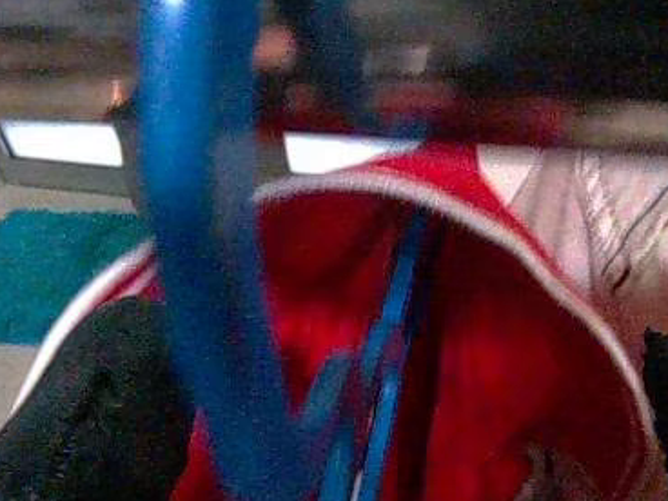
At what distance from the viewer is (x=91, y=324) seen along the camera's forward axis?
8.7cm

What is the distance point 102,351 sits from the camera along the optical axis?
80 millimetres

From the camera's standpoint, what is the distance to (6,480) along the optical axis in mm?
65

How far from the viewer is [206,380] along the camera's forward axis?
65 mm

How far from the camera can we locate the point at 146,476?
0.078 meters

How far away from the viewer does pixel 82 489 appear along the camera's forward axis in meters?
0.068

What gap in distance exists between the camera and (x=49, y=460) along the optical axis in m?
0.067
